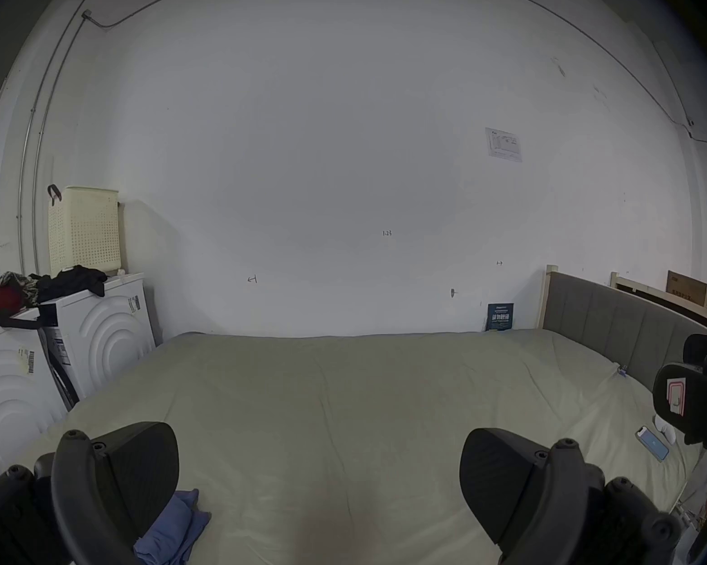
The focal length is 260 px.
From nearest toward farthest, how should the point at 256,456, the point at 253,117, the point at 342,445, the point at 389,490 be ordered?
the point at 389,490, the point at 256,456, the point at 342,445, the point at 253,117

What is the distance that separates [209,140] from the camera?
3.376 ft

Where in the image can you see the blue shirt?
[172,536]

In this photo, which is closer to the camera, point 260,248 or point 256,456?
point 256,456

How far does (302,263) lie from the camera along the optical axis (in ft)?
3.812

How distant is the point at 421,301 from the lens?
122.3 centimetres

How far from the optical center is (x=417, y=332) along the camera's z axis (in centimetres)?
122.5

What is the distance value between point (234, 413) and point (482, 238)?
128.2cm

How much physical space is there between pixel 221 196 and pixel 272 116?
0.466 metres

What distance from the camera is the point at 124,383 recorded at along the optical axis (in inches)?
23.35

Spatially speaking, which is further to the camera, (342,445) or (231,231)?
(231,231)

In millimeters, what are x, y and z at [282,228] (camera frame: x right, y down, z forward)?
(-319, -254, 1132)

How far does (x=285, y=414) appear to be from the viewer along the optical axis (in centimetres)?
57.7

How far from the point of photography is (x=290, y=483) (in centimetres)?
36.8

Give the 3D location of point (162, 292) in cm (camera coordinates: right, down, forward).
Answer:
(-103.9, 3.1, 114.1)

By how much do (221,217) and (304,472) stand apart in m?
1.128

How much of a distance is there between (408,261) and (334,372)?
638 mm

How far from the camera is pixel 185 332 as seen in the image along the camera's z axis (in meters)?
1.182
